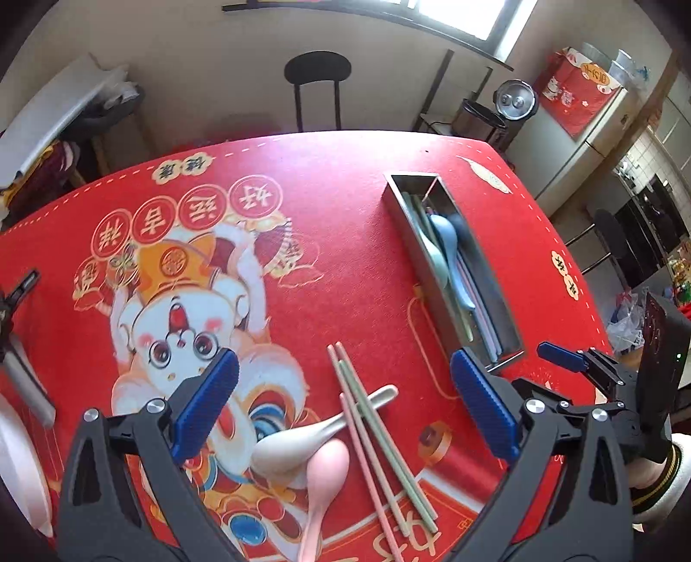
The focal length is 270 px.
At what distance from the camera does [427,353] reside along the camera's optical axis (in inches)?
10.95

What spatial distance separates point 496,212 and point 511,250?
0.09 metres

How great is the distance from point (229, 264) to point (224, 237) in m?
0.04

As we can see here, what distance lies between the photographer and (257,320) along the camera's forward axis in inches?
10.13

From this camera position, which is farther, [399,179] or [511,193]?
[511,193]

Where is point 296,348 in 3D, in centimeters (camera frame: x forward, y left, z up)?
(25.3, 4.8, -6.9)

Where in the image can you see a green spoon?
(432, 250)

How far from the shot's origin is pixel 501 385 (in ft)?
0.26

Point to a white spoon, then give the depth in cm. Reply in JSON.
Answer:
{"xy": [302, 440], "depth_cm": 19.9}

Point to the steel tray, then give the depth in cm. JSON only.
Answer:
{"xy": [505, 328], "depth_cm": 28.6}

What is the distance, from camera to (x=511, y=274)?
367 millimetres

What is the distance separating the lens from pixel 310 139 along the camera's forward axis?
0.41m

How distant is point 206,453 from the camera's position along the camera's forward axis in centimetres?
18.3

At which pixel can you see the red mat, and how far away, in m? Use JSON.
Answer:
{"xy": [337, 225], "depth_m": 0.334}

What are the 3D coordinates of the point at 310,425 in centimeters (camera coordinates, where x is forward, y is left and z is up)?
(21.3, 3.1, -13.3)

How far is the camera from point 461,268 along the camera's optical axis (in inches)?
13.24

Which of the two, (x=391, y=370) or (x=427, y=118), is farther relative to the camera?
(x=427, y=118)

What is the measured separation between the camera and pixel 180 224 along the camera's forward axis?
0.29m

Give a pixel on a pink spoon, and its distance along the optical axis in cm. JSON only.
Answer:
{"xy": [324, 480], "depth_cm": 18.3}

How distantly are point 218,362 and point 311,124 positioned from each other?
1.28m

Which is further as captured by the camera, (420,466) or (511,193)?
(511,193)

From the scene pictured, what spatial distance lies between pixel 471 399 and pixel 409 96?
58.14 inches
